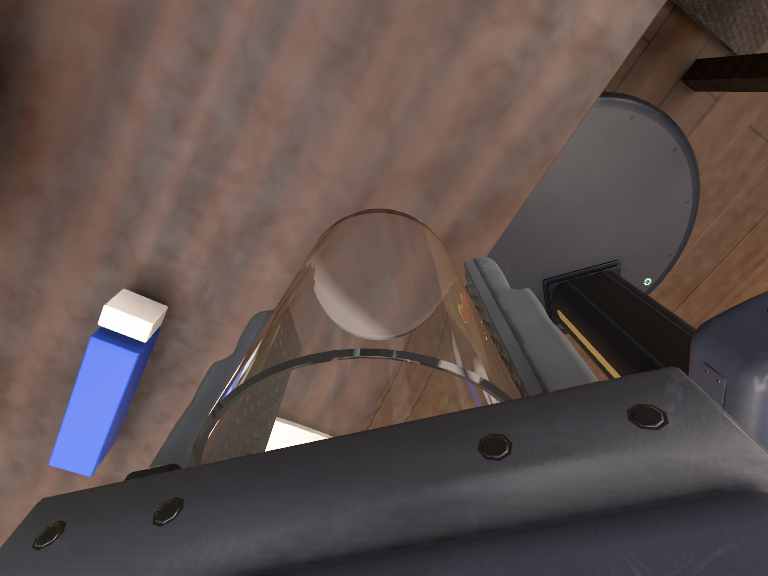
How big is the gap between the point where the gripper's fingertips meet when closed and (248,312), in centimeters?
30.7

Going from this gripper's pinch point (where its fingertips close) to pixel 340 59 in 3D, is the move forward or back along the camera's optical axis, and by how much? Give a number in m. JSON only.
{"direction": "forward", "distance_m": 0.181}

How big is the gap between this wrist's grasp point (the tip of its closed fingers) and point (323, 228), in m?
0.26

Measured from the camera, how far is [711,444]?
0.05 meters

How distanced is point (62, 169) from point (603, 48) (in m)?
0.47

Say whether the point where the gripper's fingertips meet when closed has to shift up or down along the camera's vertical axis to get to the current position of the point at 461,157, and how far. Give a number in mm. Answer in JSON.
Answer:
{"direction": "up", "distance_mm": 126}

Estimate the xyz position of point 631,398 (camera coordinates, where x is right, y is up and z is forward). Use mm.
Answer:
(36, -16, 59)

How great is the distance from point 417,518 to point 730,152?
153.0 centimetres

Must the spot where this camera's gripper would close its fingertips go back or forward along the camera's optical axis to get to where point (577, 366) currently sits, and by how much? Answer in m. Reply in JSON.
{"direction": "back", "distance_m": 0.070}

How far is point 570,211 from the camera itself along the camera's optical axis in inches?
36.89

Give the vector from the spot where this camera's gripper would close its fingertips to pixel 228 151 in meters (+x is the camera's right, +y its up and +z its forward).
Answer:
(-0.132, 0.127, 0.205)

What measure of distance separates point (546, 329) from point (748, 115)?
147.4 cm

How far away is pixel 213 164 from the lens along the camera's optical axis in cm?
36.5

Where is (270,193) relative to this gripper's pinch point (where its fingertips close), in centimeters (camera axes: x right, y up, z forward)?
(-10.0, 9.4, 22.3)

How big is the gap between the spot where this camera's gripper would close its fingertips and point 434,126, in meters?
0.26

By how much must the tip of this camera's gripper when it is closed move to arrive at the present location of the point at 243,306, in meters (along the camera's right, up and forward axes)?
(-0.141, -0.011, 0.271)

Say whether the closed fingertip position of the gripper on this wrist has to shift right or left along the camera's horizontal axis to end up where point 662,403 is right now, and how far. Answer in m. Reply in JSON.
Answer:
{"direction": "right", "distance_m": 0.042}

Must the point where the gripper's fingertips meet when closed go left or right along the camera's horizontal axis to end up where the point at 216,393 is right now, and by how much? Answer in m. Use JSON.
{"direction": "left", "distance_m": 0.042}

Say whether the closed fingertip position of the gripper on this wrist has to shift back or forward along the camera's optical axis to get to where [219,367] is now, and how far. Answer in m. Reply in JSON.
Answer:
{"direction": "back", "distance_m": 0.031}

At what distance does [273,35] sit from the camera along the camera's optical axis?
1.071 ft
